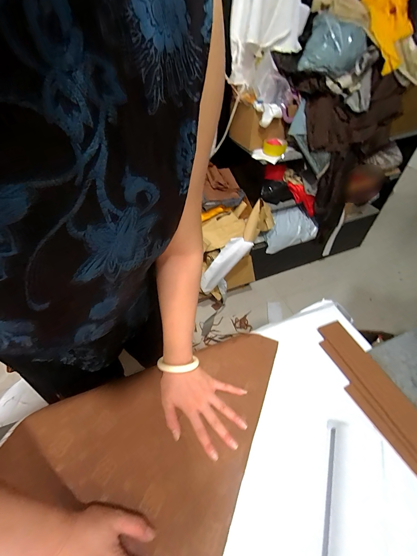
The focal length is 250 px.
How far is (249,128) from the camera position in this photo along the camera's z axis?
1.019 meters

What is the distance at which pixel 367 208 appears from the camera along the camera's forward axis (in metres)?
1.731

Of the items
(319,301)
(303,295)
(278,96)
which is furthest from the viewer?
(303,295)

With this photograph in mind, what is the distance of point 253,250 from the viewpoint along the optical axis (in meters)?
1.386

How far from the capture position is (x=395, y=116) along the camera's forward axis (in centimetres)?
107.5

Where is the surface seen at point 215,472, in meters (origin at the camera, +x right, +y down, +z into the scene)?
(0.012, 0.313, 0.394)

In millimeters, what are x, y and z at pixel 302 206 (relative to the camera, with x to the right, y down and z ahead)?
(499, -381, 1305)

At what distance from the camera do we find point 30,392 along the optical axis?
3.826 ft

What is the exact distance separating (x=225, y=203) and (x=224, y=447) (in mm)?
1059

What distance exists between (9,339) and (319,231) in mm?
1453

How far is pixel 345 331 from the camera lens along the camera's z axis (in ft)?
1.806

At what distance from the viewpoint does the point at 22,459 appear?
0.429 meters

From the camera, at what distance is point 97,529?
1.065ft

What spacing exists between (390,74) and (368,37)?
0.178 m

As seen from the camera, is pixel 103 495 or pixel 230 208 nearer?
pixel 103 495

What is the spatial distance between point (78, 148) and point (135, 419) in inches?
16.98

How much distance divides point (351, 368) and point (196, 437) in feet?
1.086

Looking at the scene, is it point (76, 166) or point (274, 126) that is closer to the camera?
point (76, 166)

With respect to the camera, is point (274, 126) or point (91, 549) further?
point (274, 126)

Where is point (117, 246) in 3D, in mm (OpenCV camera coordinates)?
(-80, -28, 216)

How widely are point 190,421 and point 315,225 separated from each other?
123.6cm

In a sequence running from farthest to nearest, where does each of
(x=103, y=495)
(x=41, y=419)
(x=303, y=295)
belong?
(x=303, y=295)
(x=41, y=419)
(x=103, y=495)

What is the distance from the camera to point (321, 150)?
1.044m
